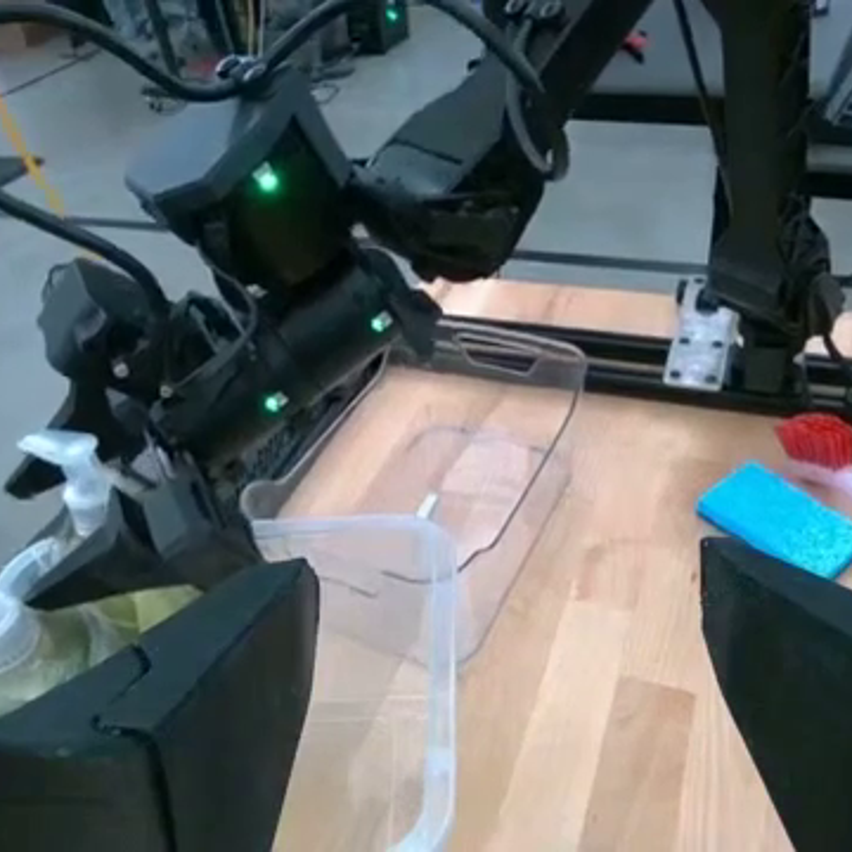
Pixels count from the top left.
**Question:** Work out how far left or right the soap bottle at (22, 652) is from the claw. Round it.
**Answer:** left 0.18 metres

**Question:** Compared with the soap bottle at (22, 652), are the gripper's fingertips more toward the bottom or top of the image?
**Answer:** top

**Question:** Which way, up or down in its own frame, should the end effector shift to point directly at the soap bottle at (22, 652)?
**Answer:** down

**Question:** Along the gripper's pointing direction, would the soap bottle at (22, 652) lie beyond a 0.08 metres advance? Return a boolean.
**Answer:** true

